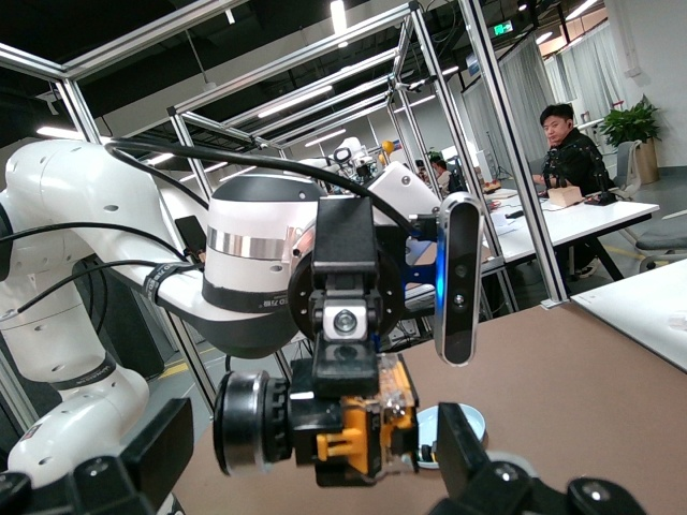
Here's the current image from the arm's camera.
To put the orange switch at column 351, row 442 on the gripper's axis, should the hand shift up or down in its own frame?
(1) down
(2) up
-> (1)
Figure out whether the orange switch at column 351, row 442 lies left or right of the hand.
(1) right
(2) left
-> (1)
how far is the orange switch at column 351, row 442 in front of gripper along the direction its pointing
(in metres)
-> 0.025 metres
